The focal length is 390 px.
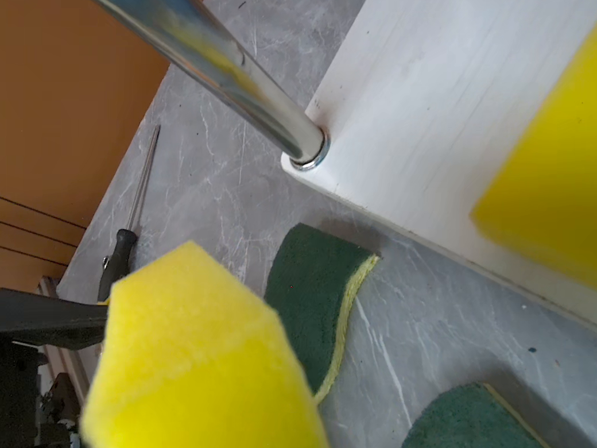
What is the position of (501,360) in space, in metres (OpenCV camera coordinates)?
(0.108, 0.070, 0.221)

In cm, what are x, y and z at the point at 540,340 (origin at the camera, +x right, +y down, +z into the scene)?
(12.3, 5.8, 21.5)

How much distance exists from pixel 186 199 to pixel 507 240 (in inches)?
13.81

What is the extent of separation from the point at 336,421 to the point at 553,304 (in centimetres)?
15.3

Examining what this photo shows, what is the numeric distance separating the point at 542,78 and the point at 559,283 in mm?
89

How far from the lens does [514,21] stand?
0.210m

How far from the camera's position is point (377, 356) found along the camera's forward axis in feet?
0.843

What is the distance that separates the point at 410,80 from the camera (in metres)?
0.234

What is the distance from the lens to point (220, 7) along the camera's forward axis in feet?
1.742

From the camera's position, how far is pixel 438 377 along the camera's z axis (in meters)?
0.234

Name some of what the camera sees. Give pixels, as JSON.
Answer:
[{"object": "foam", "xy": [207, 412]}]

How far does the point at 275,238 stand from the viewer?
0.342 metres

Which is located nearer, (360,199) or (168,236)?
(360,199)

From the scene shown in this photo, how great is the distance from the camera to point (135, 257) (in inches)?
18.27

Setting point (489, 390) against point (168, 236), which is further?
point (168, 236)

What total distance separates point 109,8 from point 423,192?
162 millimetres

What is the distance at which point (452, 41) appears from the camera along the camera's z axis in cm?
22.7

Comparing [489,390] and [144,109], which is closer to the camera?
[489,390]
